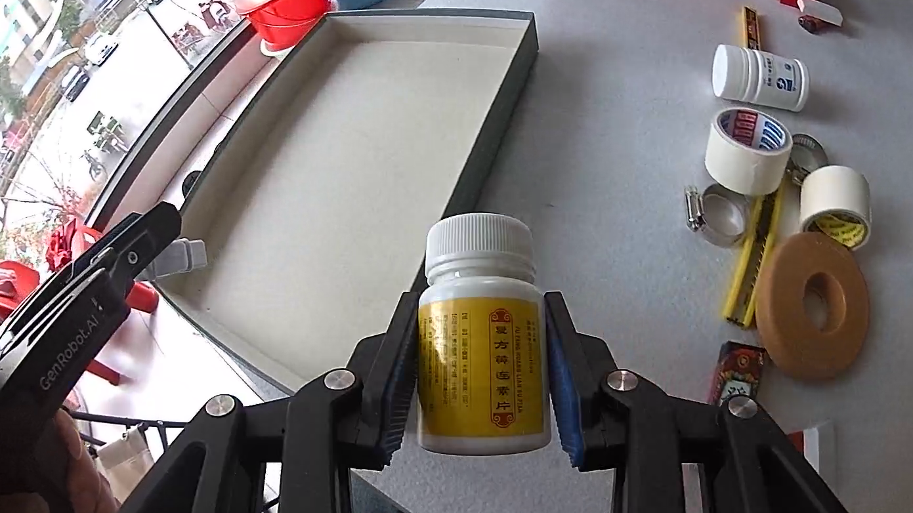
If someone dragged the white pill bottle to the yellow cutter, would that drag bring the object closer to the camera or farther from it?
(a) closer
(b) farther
b

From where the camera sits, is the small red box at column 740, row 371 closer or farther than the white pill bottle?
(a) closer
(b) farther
b

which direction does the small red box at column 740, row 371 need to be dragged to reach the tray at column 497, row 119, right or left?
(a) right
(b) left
b

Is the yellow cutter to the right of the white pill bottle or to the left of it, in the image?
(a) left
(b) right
b

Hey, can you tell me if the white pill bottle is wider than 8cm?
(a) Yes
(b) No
b

